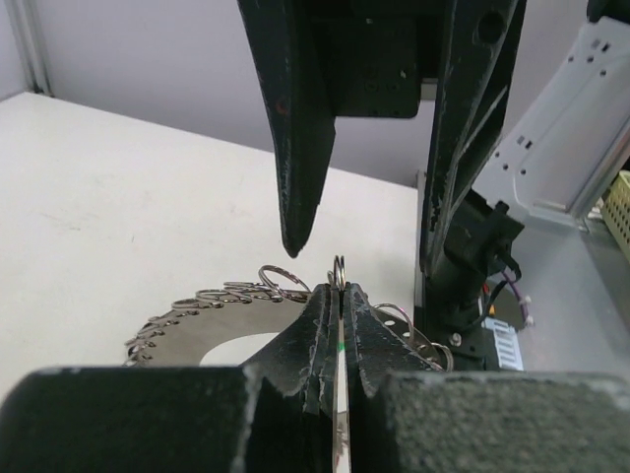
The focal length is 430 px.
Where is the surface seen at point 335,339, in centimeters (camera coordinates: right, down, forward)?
(0.5, 2.3, 9.5)

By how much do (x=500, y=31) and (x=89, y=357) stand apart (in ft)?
1.327

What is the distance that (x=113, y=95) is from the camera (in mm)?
808

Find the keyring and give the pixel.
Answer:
(211,304)

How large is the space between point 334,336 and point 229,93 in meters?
0.737

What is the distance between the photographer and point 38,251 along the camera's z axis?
48.0cm

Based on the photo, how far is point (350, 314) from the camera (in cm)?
10.8

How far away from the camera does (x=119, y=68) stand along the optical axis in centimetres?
77.8

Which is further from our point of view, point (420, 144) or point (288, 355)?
point (420, 144)

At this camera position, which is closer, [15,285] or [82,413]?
[82,413]

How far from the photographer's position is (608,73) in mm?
363

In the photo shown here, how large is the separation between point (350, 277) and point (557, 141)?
0.269 m

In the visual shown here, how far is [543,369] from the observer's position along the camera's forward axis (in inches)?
18.02

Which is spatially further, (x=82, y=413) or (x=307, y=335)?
(x=307, y=335)

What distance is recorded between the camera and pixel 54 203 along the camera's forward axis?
0.547 m

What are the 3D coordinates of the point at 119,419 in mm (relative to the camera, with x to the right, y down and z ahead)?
(-14, 13, 32)

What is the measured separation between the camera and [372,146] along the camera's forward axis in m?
0.777

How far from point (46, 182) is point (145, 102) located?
29.0 centimetres
